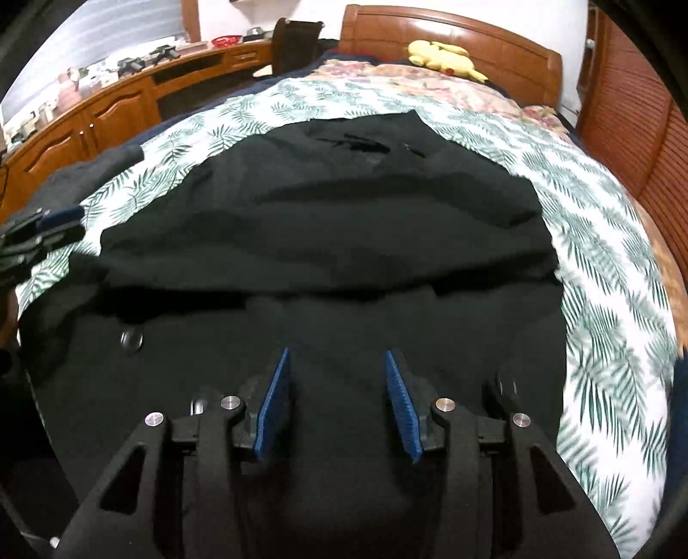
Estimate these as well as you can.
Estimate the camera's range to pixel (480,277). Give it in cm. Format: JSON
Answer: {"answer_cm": 19.6}
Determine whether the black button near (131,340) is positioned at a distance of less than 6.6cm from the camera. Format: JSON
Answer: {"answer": false}
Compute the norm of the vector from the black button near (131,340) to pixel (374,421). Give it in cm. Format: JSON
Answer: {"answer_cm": 17.8}
